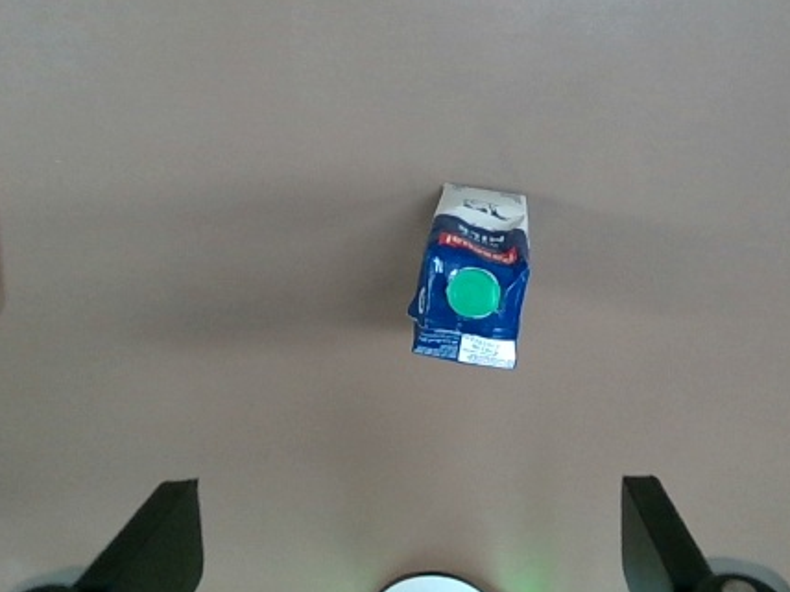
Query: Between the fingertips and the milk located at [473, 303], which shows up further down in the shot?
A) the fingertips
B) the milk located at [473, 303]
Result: A
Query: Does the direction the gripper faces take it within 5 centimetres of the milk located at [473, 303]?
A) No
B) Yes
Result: B
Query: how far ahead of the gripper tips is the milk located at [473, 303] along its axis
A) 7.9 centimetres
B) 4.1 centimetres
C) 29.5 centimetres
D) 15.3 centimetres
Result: C
